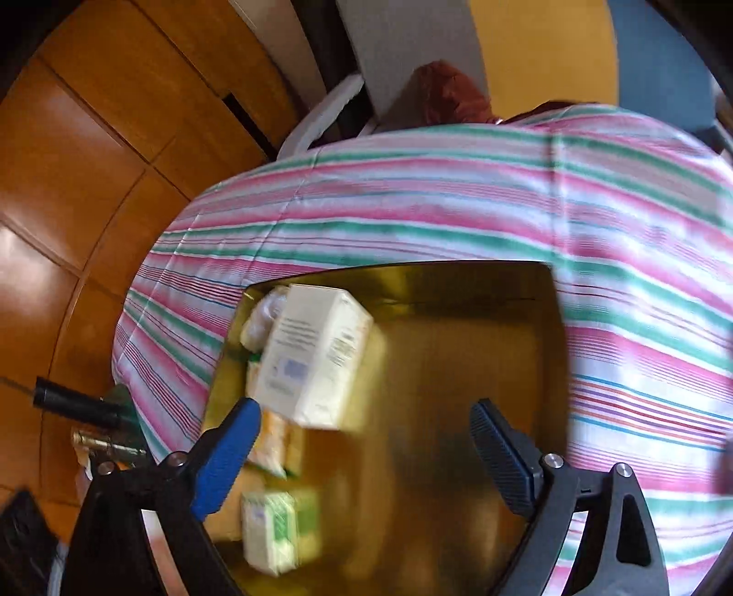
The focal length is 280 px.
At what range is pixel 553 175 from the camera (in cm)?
22.6

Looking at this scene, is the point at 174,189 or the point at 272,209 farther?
the point at 174,189

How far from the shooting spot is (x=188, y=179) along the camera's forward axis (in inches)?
28.76

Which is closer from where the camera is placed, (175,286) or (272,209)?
(272,209)

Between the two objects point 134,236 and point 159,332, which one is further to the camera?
point 134,236

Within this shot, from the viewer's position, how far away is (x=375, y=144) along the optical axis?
349 mm

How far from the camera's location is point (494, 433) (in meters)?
0.086

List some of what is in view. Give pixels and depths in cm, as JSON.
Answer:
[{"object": "green-and-white pack", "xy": [275, 532], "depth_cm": 17.2}, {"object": "cream carton", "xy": [316, 358], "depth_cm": 18.2}]

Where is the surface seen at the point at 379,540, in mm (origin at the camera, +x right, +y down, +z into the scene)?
(12, 168, 168)

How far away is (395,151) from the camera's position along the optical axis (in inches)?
13.01

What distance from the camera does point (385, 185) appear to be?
0.312m

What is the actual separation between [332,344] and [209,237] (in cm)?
42.1

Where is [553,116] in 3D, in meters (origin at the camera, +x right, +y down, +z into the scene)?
(0.272, -0.294, 0.253)

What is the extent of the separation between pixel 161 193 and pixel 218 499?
3.166ft

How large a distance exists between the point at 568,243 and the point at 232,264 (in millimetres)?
422

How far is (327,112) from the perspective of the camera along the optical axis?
57.0 cm

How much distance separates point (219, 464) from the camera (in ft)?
0.244

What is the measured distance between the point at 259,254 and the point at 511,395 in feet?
1.115
